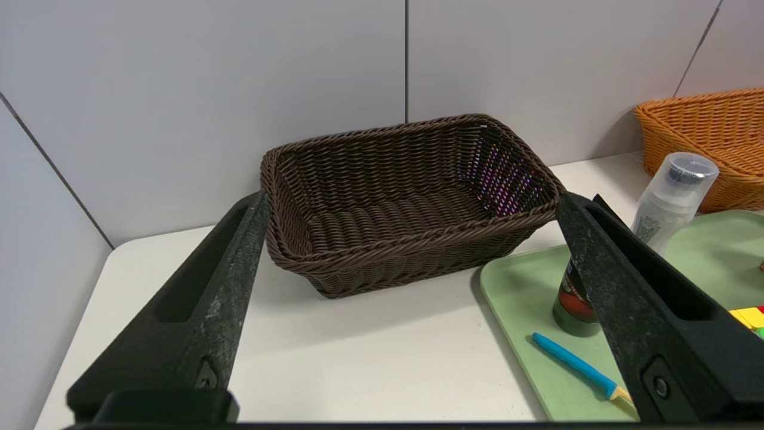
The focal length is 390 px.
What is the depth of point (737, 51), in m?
0.528
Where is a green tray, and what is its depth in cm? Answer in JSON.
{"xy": [714, 251], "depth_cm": 43.6}
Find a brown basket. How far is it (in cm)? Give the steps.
Location: (409, 200)
Endpoints: (398, 125), (426, 278)
Apparent size = √((426 − 398)² + (278 − 125)²) = 156 px
Real size ≈ 18.9 cm
Depth = focal length × real size ÷ apparent size = 390 × 18.9 ÷ 156 = 47.2 cm
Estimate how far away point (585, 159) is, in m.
0.591
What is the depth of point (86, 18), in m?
0.342
